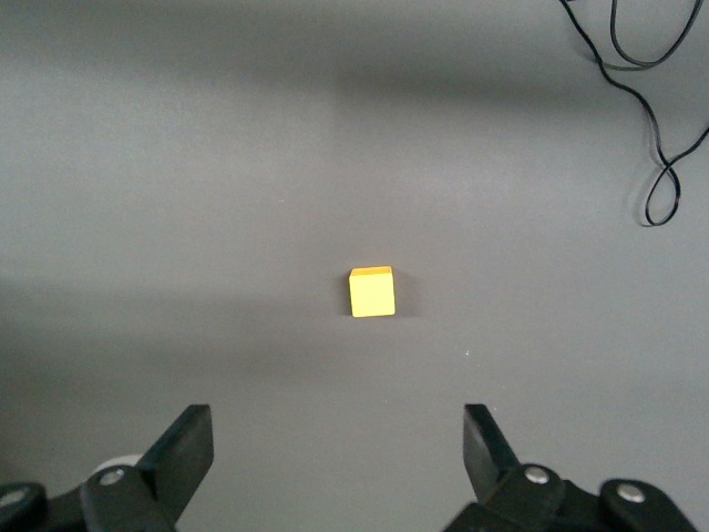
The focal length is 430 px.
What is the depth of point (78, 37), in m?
0.515
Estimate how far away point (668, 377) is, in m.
0.552
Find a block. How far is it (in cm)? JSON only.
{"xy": [371, 293], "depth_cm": 49.5}
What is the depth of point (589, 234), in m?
0.528
